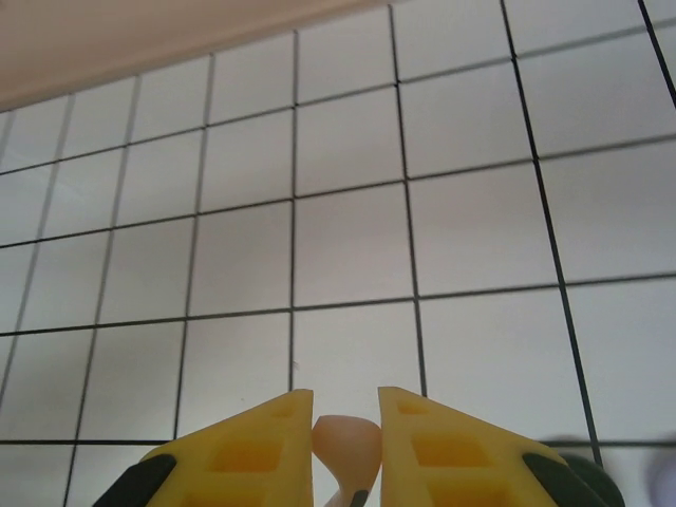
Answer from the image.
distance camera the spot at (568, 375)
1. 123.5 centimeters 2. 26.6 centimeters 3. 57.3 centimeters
2
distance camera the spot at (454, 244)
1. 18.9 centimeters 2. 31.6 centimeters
2
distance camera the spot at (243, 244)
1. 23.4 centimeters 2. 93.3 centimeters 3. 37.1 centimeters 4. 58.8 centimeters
3
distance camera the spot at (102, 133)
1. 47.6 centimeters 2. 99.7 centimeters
1
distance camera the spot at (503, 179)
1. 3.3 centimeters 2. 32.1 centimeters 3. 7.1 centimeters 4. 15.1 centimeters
2
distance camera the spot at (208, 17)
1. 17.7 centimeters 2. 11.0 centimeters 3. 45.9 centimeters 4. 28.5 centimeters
3
